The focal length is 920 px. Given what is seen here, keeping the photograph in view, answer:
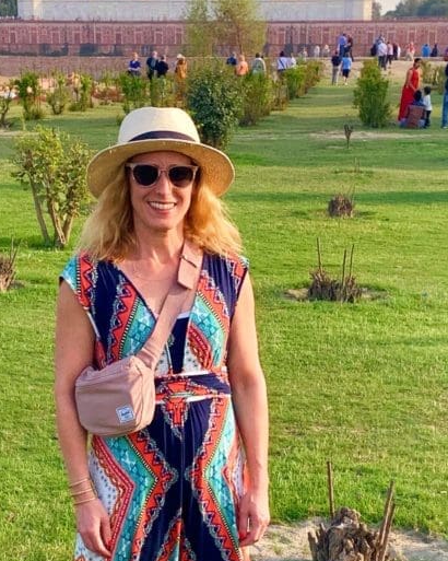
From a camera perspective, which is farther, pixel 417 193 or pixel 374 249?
pixel 417 193

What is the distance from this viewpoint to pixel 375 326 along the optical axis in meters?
5.29

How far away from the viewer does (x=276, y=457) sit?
12.1ft

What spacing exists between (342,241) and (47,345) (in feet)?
10.8

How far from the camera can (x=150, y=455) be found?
6.01 feet

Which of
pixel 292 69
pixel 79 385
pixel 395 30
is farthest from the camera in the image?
pixel 395 30

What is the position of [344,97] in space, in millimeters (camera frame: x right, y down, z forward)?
(2978, -4505, 22600)

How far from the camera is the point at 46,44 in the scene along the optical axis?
42.9 metres

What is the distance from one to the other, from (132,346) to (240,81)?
545 inches

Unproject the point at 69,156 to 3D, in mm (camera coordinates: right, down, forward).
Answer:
(-1169, -934, 6908)

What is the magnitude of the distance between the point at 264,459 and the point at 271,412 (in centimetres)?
216

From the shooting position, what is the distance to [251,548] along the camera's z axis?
121 inches

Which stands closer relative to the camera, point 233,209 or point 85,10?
point 233,209

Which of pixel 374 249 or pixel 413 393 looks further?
pixel 374 249

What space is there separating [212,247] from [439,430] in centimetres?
239

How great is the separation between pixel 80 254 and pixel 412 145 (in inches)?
492

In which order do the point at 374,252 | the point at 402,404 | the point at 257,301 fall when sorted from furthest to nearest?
the point at 374,252 > the point at 257,301 > the point at 402,404

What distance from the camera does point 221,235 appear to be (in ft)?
6.37

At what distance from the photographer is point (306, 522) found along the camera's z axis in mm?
3268

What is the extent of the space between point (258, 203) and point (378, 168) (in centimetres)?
301

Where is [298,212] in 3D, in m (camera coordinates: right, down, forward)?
(0.70, -0.64, 8.61)

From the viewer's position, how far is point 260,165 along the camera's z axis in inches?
463

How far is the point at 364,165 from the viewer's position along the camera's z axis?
11.8m
